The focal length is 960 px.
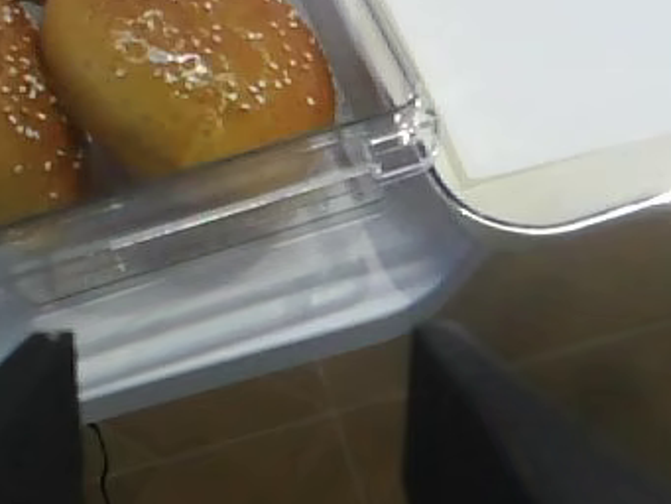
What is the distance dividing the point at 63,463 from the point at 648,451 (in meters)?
1.105

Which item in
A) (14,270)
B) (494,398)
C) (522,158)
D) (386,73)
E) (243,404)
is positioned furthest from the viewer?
(243,404)

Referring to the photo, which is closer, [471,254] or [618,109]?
[471,254]

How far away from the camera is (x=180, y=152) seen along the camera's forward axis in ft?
0.848

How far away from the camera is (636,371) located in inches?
46.47

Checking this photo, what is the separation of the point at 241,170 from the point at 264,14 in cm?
6.2

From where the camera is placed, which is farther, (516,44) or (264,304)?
(516,44)

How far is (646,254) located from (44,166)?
1110 mm

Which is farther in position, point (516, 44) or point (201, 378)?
point (516, 44)

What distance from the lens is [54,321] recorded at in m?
0.285

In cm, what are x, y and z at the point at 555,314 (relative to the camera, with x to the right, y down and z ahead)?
(26.6, 7.4, 121.8)

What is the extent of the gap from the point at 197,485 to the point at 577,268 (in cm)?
53.9

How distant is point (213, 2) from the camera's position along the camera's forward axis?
10.95 inches

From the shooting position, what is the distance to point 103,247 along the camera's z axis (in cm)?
25.2

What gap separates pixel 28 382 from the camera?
9.9 cm

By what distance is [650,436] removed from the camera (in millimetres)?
1140

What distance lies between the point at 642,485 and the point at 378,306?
0.205m

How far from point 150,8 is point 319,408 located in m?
0.924

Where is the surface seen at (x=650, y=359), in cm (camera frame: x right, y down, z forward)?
(36.4, 12.4, 118.8)

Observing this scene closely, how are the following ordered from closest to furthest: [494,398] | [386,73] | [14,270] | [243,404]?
[494,398] < [14,270] < [386,73] < [243,404]

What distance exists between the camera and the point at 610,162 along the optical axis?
314 millimetres

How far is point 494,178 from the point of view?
1.015 feet

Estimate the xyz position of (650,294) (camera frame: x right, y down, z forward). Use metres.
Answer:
(0.379, 0.050, 1.232)
